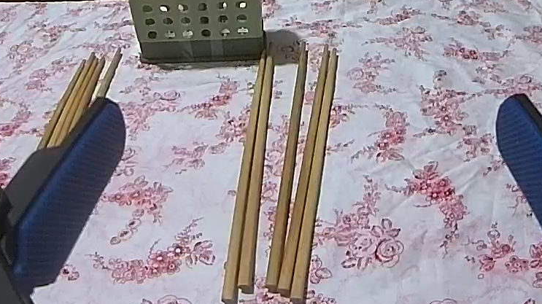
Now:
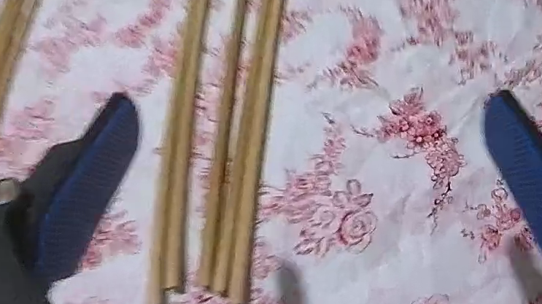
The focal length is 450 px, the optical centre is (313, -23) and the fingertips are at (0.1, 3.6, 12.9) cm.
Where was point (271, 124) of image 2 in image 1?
[323, 180]
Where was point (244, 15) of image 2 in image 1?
[301, 105]
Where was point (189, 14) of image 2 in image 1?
[255, 100]
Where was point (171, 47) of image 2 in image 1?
[240, 121]
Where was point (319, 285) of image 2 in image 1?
[359, 290]
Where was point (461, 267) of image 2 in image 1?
[465, 282]
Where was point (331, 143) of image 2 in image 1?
[369, 195]
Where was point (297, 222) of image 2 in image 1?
[344, 246]
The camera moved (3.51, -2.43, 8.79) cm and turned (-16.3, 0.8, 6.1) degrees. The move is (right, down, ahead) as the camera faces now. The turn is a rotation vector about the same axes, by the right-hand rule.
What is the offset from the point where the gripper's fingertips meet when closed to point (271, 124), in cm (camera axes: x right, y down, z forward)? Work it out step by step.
In image 1: (323, 180)
Lens distortion: too large to triangulate
Estimated depth ≈ 22.7 cm
Right of the camera ≈ -2.2 cm
Down from the camera ≈ 7.7 cm
From the fingertips = (right, down, depth) - fingertips = (-2.2, 7.7, 22.7) - (0.1, 3.6, 12.9) = (-2.3, 4.1, 9.8) cm
Between the fingers? no
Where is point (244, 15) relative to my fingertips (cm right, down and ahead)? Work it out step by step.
In image 1: (301, 105)
Lens distortion: small
Corrected for the turn = (301, 105) rotated by (16.3, -0.8, -6.1) degrees = (302, -25)
Disparity in x = 302 - 244 = 58 px
Pixels from centre = 302 - 313 = -11 px
Depth = (focal length · move right - pixels from centre · move ahead) / disparity = (450 · 3.51 - (-11) · 8.79) / 58 = (1579.5 - (-96.69)) / 58 = 1676.19 / 58 = 28.9 cm
Right of the camera = (x - centre x) · depth / focal length = (244 - 313) · 28.9 / 450 = -4.4 cm
Down from the camera = (y - centre y) · depth / focal length = (15 - (-23)) · 28.9 / 450 = 2.4 cm
From the fingertips = (right, down, depth) - fingertips = (-4.4, 2.4, 28.9) - (0.1, 3.6, 12.9) = (-4.5, -1.2, 16.0) cm
Between the fingers? no
